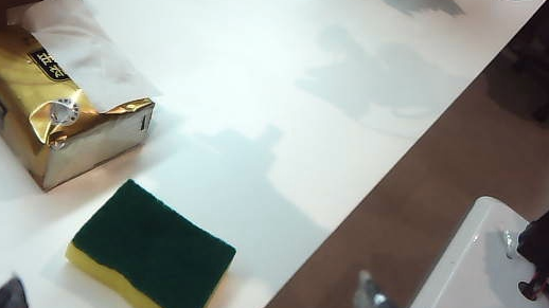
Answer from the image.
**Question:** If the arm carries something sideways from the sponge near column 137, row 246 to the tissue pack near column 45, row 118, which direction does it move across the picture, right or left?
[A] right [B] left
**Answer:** [B] left

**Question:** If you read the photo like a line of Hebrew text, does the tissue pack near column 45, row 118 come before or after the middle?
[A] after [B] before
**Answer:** [A] after

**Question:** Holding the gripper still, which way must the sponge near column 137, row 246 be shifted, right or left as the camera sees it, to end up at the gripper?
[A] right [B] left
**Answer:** [A] right

